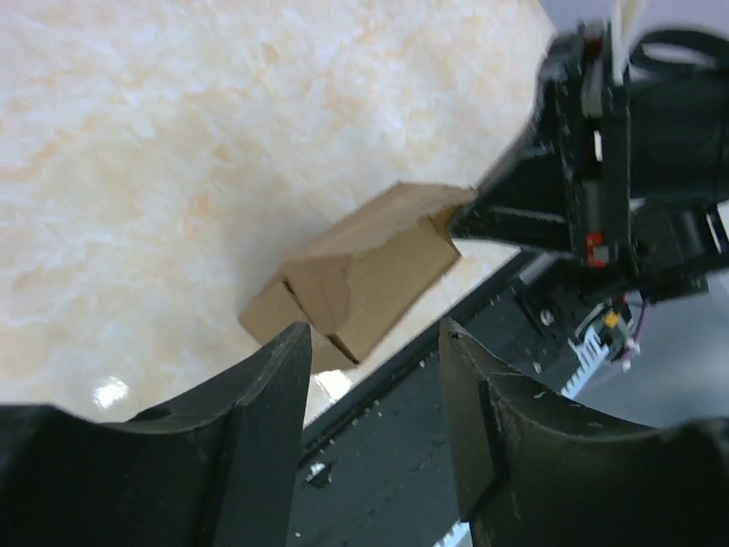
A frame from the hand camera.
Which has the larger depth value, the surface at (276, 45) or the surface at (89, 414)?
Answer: the surface at (276, 45)
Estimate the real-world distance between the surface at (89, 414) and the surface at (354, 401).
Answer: 176 mm
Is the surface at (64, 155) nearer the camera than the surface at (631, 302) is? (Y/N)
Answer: Y
